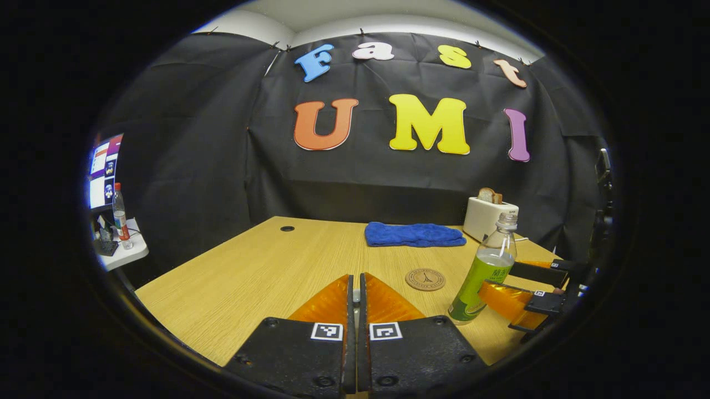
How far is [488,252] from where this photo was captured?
16.0cm

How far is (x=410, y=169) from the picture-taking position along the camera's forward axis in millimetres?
656

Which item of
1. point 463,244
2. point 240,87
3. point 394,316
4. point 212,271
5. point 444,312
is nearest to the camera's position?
point 394,316

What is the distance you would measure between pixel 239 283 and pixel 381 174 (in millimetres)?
620

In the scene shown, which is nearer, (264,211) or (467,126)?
(467,126)

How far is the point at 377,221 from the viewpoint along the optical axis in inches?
28.21

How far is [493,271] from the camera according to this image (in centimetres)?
14.4

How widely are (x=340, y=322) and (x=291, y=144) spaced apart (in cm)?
83.7

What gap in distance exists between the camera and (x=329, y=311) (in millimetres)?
89

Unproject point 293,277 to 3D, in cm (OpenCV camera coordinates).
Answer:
(-13.0, 17.5, 32.6)

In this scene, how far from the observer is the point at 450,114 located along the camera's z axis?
22.84 inches

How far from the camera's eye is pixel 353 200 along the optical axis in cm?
72.1

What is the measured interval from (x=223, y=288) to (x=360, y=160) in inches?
26.10

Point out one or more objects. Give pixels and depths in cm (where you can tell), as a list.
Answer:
- small bottle (118, 213)
- round coaster (425, 280): 32.1 cm
- wooden table (249, 277): 29.7 cm

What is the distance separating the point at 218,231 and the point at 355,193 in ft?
2.291

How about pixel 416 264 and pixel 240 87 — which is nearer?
pixel 416 264

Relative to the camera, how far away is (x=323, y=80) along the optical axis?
27.70 inches

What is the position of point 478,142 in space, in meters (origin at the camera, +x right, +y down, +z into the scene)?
(0.510, -0.288, 0.565)
